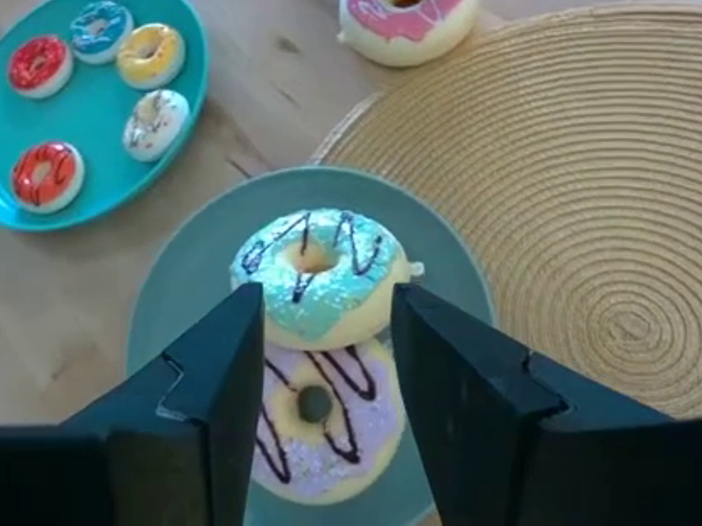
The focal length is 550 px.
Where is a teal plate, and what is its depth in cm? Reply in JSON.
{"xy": [5, 122], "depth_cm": 40.4}
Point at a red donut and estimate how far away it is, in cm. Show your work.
Pixel: (39, 64)
Edge pixels: (16, 91), (65, 42)
Size in the image = sqrt((65 - 16)**2 + (91 - 42)**2) = 69 px
True size ~ 5.0 cm
Depth = focal length * true size / size in the image = 550 * 5.0 / 69 = 39.9 cm
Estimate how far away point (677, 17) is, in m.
0.301
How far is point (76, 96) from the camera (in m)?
0.398
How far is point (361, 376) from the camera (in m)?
0.236
